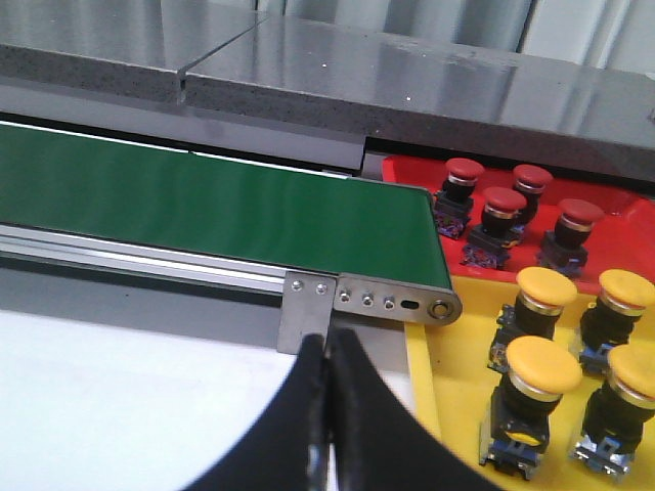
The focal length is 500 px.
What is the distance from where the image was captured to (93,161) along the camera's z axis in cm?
41.1

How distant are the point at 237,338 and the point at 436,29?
1001 mm

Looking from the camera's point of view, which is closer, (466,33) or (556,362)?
(556,362)

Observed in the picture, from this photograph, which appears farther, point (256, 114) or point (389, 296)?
point (256, 114)

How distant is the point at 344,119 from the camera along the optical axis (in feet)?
1.943

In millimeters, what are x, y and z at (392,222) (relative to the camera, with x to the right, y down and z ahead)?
(53, -9, 392)

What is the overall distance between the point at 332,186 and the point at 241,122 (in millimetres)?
242

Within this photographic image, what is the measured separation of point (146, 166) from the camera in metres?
0.417

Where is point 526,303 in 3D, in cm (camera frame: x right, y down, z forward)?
(13.3, 4.6, 33.2)

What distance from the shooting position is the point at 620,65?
110.9 centimetres

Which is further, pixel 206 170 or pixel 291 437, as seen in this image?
pixel 206 170

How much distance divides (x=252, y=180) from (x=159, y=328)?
14.1 cm

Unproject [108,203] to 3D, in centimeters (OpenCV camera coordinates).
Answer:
(-15.2, -2.2, 35.9)

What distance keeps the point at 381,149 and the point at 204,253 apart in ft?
1.179

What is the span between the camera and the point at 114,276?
1.313 feet

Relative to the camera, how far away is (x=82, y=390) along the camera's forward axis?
12.03 inches

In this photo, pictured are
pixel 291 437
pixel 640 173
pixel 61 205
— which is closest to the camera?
pixel 291 437

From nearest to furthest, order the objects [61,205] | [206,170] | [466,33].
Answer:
[61,205], [206,170], [466,33]

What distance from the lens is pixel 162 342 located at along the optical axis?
1.138ft

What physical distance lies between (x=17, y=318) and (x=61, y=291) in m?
0.036

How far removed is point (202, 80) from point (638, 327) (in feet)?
1.652

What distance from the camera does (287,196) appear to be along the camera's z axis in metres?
0.405

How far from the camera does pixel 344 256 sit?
0.340 m
